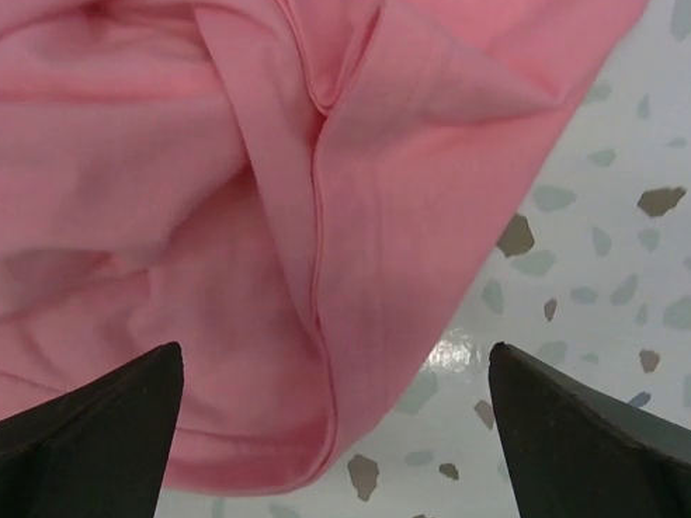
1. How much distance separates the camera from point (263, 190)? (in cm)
18.2 cm
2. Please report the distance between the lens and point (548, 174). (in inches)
8.1 in
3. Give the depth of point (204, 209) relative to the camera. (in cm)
18.9 cm
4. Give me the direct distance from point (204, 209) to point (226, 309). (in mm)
36 mm
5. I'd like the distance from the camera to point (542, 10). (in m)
0.195 m
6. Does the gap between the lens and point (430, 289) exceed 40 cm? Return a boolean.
false
